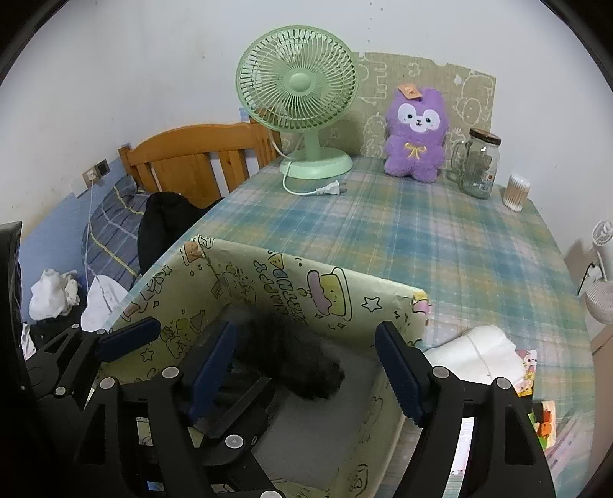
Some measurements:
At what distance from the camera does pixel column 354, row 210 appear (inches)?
14.7 in
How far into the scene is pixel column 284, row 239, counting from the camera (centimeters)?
33.5 cm
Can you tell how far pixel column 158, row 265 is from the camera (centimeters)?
32.7 cm
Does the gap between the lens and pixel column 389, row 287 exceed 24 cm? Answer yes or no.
No
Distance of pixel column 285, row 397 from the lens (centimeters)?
17.4 cm
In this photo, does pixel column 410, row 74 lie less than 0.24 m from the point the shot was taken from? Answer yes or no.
No
